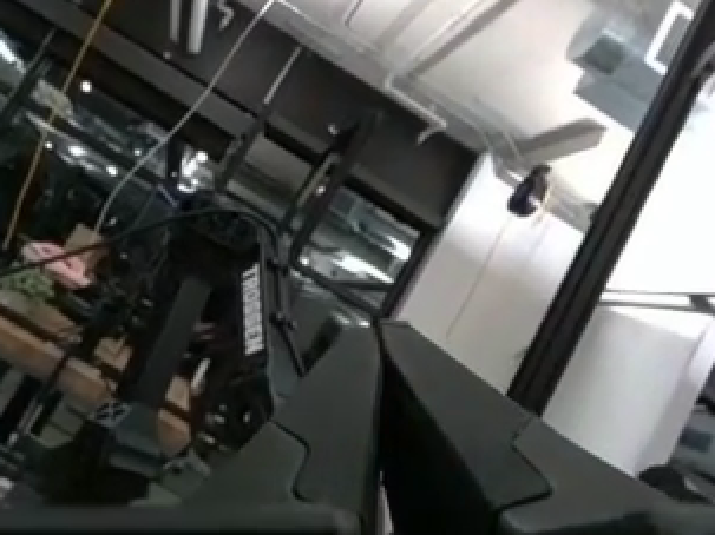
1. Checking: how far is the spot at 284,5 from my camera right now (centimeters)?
Somewhere near 483.1 centimeters.
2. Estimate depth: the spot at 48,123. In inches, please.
The camera is 183.9 inches from the spot at 48,123.
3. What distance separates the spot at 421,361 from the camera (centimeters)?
That's 9.2 centimeters.
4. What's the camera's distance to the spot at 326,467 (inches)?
Approximately 2.6 inches.
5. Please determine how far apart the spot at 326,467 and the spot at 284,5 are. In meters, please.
~5.085 meters
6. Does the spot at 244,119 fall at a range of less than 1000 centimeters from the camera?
yes
